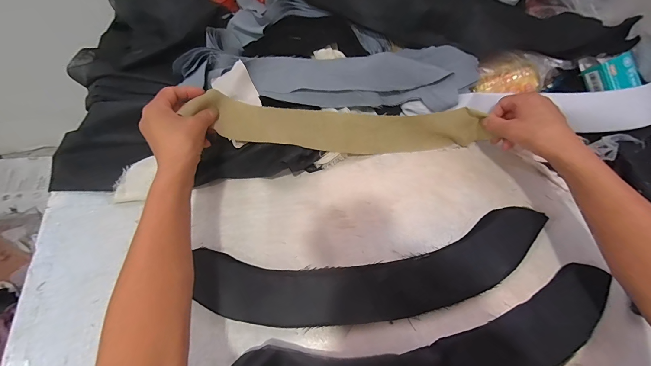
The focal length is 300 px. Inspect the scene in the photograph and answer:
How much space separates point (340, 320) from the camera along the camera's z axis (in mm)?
344

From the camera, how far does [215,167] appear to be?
41.0 cm

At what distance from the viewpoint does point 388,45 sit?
45.4cm

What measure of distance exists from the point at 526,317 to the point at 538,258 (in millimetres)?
83

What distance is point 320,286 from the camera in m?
0.356

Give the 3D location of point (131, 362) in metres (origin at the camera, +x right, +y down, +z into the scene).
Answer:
(-0.141, 0.130, 0.215)

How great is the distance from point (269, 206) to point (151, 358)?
8.80 inches

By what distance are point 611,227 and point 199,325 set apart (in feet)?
1.506

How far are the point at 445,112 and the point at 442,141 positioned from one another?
44 millimetres

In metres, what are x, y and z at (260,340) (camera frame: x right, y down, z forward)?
(-0.078, 0.187, 0.353)

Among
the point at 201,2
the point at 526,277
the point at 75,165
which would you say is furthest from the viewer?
the point at 201,2

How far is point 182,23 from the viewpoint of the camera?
48.0cm

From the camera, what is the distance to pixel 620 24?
1.386ft

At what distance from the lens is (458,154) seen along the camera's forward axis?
1.465 feet

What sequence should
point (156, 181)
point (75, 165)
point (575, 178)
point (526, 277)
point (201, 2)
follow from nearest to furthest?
point (156, 181), point (575, 178), point (526, 277), point (75, 165), point (201, 2)

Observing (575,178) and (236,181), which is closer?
(575,178)

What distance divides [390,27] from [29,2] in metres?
1.338

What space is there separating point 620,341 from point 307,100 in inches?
19.34

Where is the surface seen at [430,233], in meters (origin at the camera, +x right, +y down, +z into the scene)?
(0.141, 0.069, 0.400)

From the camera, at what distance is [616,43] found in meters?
0.425

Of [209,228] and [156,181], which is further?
[209,228]

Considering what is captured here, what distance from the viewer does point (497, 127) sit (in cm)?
39.3

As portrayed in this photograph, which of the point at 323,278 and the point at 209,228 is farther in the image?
the point at 209,228
